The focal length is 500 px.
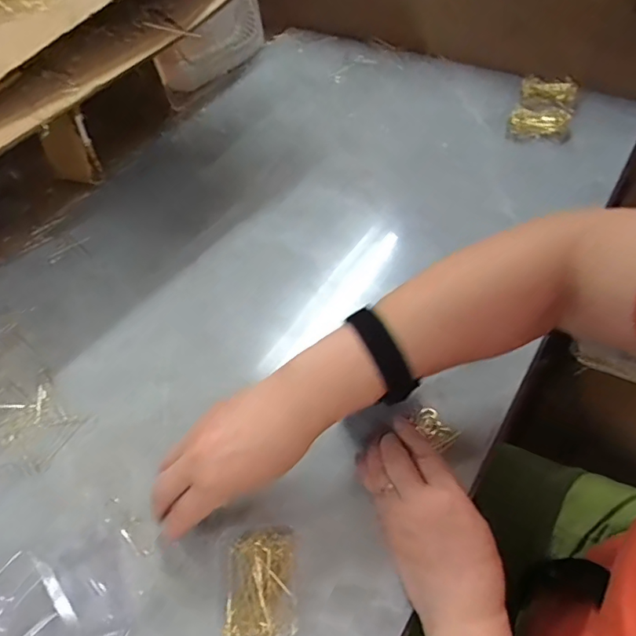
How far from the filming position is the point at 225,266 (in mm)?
573

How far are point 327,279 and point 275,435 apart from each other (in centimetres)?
25.4

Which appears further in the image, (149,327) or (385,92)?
(385,92)

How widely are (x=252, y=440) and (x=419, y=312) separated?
14.5 cm

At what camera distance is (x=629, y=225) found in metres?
0.29

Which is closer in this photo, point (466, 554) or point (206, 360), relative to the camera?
point (466, 554)

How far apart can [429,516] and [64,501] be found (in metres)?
0.31

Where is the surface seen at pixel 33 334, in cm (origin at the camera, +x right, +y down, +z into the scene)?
(-30.8, 1.8, 53.9)

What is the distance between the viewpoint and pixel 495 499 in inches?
21.68

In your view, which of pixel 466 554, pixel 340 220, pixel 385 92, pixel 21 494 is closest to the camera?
pixel 466 554

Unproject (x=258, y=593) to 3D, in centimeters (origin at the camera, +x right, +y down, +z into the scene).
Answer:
(-4.3, 19.9, 36.0)

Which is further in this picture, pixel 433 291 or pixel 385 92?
pixel 385 92

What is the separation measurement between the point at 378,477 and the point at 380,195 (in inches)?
14.23

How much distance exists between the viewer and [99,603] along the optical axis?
0.38 meters

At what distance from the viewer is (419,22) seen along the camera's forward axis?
2.951 ft

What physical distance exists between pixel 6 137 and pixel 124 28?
17.1 centimetres

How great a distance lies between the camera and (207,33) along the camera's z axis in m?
0.80

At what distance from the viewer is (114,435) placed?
1.493 ft

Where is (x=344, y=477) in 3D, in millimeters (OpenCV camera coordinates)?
(22, 131, 408)

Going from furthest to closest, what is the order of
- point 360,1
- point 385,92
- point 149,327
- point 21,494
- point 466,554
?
point 360,1 → point 385,92 → point 149,327 → point 21,494 → point 466,554

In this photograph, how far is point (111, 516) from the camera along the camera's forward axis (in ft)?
1.36

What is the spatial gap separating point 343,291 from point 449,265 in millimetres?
225

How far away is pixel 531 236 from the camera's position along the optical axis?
30.8 centimetres
